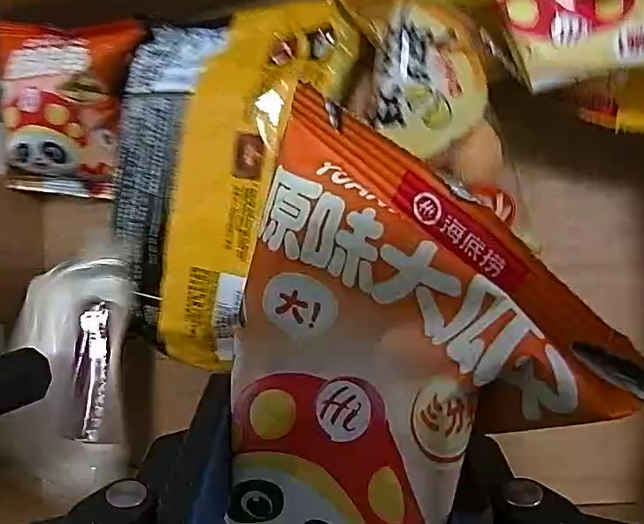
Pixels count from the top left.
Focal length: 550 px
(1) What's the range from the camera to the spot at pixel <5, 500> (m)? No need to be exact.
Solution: 0.23 m.
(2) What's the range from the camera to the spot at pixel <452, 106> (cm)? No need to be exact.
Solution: 18 cm.
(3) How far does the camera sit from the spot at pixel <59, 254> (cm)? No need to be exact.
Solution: 31 cm.
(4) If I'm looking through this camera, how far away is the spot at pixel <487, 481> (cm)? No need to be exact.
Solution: 8 cm.
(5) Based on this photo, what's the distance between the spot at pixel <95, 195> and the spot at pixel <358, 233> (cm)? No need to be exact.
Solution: 24 cm.
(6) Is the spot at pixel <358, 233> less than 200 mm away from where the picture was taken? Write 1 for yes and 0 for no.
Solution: 1
